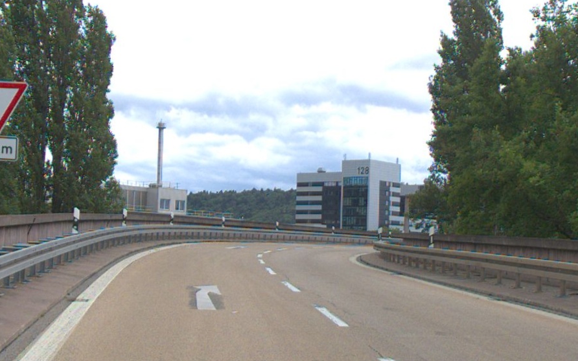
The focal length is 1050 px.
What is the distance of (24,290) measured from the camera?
1530 cm

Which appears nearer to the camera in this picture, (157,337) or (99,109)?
(157,337)

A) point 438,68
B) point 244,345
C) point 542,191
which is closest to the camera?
point 244,345

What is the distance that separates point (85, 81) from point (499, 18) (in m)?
23.1

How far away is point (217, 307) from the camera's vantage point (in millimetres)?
15572

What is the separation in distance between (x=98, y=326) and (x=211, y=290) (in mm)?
6315

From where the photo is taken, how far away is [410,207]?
183 feet

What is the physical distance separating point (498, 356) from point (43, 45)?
166ft

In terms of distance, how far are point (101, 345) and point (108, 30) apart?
169ft

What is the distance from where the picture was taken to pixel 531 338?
1277 centimetres

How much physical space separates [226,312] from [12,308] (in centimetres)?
302

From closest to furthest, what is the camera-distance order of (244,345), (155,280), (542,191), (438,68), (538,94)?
(244,345) → (155,280) → (542,191) → (538,94) → (438,68)

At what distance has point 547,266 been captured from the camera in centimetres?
1964

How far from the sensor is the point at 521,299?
756 inches

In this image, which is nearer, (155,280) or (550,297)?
(550,297)

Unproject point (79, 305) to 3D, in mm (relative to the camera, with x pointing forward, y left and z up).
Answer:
(15027, 3022, -1723)

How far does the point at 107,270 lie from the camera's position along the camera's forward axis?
77.0ft

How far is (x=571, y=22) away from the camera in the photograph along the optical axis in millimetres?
31059

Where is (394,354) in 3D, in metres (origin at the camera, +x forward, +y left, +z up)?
(10.99, -1.11, -1.75)

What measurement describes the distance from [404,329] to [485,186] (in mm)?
20532

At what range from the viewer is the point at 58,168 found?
196 feet

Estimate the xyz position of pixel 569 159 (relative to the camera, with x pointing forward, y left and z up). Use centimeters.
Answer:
(2704, -723, 52)

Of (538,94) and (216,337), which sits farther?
(538,94)
